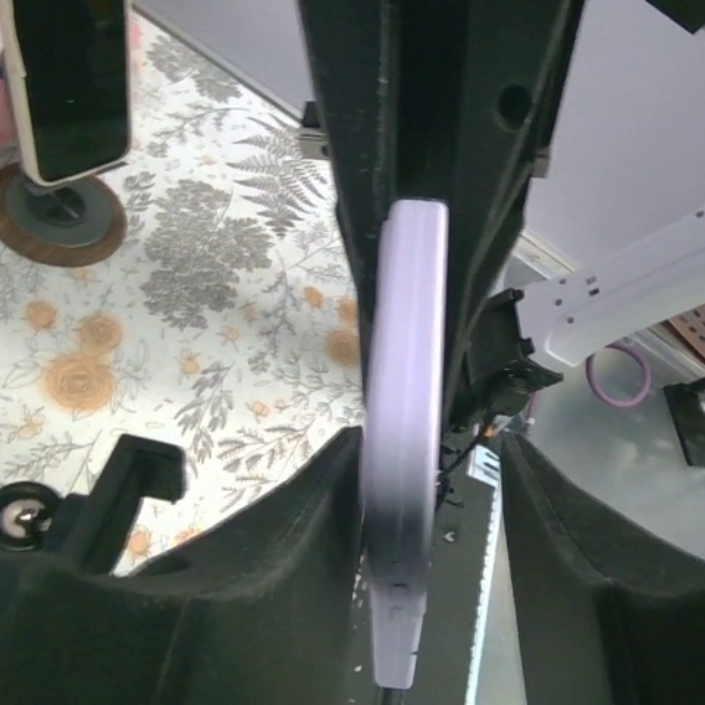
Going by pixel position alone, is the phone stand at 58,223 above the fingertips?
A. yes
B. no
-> A. yes
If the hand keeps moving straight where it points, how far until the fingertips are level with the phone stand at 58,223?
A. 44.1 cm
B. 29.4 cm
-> B. 29.4 cm
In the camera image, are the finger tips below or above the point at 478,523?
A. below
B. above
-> B. above
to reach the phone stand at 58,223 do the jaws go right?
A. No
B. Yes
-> A. No
